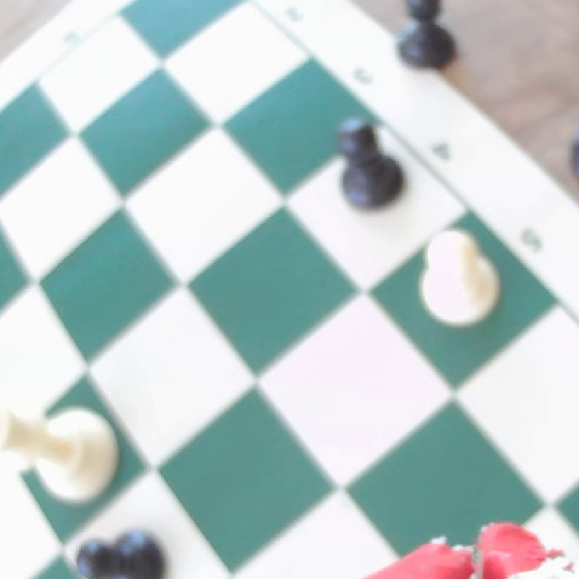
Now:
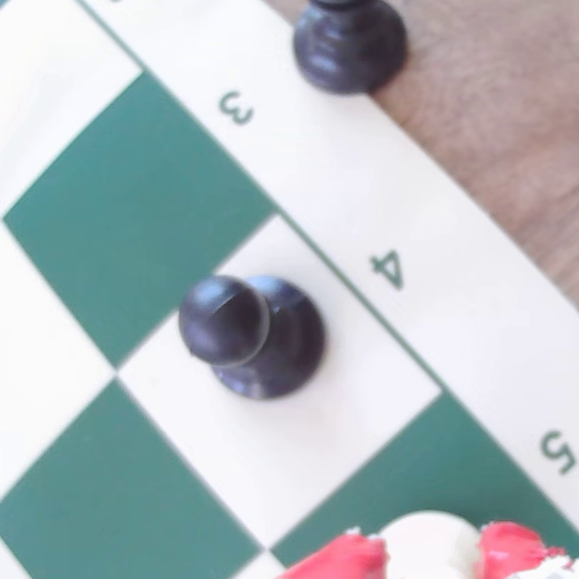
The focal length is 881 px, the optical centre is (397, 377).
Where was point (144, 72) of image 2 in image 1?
[310, 56]
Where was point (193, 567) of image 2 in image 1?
[320, 303]
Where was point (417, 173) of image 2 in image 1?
[459, 108]
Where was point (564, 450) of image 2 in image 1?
[535, 240]
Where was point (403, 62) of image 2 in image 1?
[455, 57]
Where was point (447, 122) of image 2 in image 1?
[476, 85]
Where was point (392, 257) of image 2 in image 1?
[444, 146]
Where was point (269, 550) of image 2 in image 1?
[367, 291]
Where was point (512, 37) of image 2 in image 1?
[512, 46]
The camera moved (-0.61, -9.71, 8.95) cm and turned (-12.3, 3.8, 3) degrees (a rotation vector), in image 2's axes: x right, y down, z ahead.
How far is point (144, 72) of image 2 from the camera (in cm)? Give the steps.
Same point in image 1: (310, 56)
Lens distortion: too large to triangulate
Depth by eye ≈ 13.5 cm
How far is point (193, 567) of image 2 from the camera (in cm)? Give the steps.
Same point in image 1: (320, 303)
Lens distortion: too large to triangulate
Depth by eye ≈ 13.1 cm
